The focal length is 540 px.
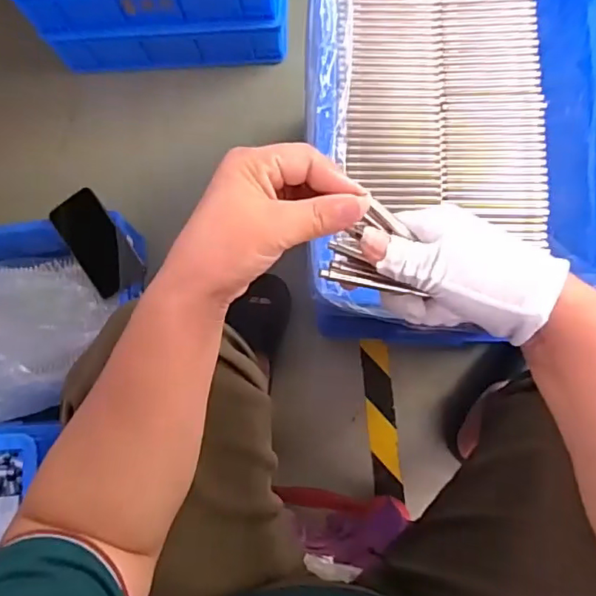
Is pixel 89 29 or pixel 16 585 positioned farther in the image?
pixel 89 29

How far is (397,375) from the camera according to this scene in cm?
84.4

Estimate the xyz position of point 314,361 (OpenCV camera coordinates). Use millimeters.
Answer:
(24, 100, 851)

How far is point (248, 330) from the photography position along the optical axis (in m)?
0.804

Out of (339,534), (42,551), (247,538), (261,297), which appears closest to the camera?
(42,551)

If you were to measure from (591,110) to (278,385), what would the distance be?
0.544m

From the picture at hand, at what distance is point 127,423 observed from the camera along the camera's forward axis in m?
0.329

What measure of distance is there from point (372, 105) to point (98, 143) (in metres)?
0.633

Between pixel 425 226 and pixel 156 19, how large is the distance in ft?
2.307

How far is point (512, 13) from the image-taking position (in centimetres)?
53.2

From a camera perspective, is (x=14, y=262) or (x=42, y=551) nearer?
(x=42, y=551)

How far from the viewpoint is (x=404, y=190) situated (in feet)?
1.635

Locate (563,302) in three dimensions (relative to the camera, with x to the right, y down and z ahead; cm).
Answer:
(14.7, 0.3, 31.0)

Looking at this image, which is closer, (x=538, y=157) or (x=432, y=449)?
(x=538, y=157)

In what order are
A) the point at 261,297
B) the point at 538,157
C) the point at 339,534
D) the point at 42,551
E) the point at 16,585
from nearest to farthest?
the point at 16,585 → the point at 42,551 → the point at 538,157 → the point at 339,534 → the point at 261,297

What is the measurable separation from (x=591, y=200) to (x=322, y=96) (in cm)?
30.1

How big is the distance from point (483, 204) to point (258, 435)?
0.287 m

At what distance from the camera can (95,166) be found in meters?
0.973

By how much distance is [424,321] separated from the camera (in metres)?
0.353

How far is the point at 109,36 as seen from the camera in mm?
855

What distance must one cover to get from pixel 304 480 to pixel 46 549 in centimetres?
57.3

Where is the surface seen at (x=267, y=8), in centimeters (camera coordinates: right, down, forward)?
(-4.8, -43.2, 80.5)

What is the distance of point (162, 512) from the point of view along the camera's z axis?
36.9 centimetres
